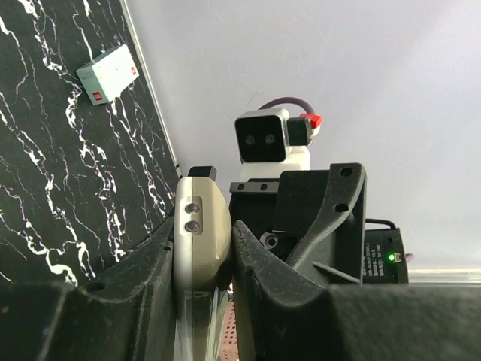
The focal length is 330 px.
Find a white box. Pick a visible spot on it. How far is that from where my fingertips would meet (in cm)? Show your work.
Where the fingertips would meet: pixel (205, 222), depth: about 14.9 cm
White box: pixel (107, 75), depth: about 48.5 cm
Forward = object depth - fingertip depth = 48.5 - 14.9 = 33.6 cm
Right of the fingertips: about -15.3 cm
Down from the fingertips: about -18.0 cm
Distance = sqrt(forward^2 + right^2 + down^2) = sqrt(33.6^2 + (-15.3)^2 + (-18.0)^2) = 41.1 cm
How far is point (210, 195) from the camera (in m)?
0.121
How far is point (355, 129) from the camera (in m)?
0.659
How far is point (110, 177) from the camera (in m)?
0.518
